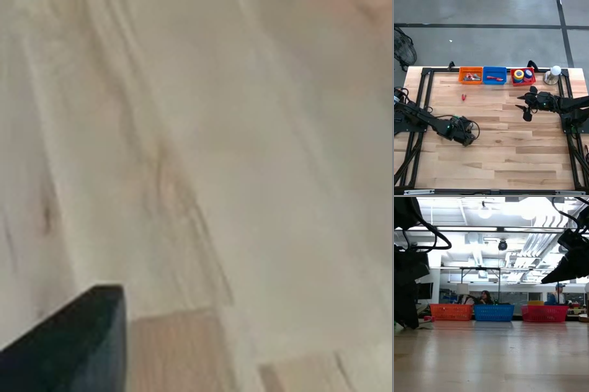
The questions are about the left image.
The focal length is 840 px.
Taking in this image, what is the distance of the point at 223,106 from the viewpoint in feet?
1.00

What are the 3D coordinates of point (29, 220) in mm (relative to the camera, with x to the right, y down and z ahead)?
(-51, 7, 259)

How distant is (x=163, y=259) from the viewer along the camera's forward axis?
256 millimetres

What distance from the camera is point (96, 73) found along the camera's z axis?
1.006ft

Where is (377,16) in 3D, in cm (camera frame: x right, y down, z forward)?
(7.8, -7.7, 35.4)

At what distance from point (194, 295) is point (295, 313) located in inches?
1.19

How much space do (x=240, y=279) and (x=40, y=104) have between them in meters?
0.10

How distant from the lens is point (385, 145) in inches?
11.89

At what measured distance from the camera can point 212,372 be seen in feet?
0.76

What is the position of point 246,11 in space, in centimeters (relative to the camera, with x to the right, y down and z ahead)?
(2.1, -7.7, 34.5)

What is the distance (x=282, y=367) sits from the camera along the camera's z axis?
0.24m

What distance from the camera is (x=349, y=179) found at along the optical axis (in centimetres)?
28.9

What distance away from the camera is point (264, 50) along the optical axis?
12.97 inches

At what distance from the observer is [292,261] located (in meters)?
0.26
